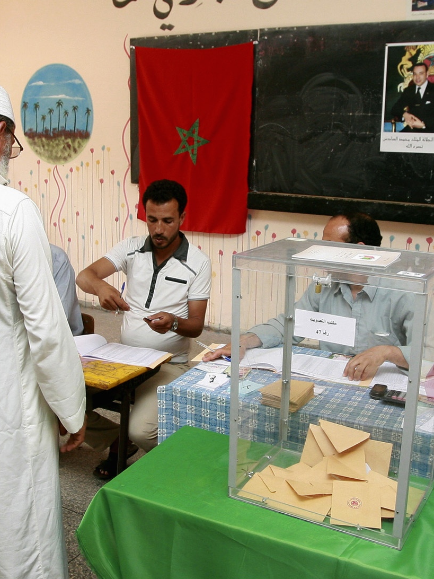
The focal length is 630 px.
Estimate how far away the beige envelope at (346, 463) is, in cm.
141.5
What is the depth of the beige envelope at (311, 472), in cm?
143.3
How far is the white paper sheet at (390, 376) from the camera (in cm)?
131.8
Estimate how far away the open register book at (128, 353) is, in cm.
256.1
